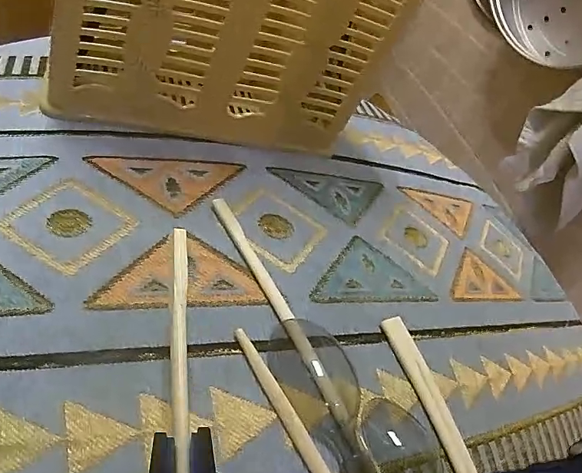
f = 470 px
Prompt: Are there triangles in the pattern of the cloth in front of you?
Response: Yes, the cloth has triangles in its pattern.

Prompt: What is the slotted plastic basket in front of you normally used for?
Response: It is normally used for holding and storing small items.

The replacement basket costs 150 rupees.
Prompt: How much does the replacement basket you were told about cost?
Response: The replacement basket costs 150 rupees.

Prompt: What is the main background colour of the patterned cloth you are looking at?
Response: Greyish blue

Prompt: Measure the beige slotted utensil basket near (x=230, y=5) to the pale wooden chopstick near (x=180, y=322), straight line. (Unit: cm) A rough figure will do.
Response: 15cm

